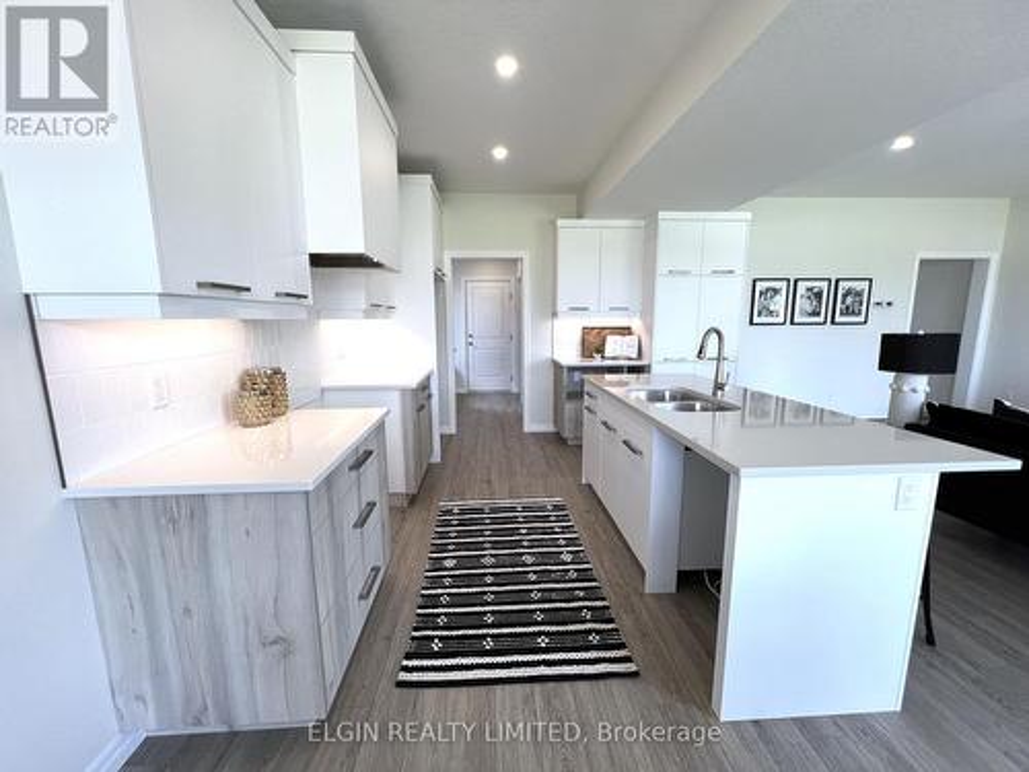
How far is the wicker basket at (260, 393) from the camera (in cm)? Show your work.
Edges: (259, 366), (259, 426)
Real size ≈ 26.4 cm
Size in the image = 426 - 366 = 60 px
Focal length ≈ 440 px
Depth = focal length * real size / size in the image = 440 * 26.4 / 60 = 193.6 cm
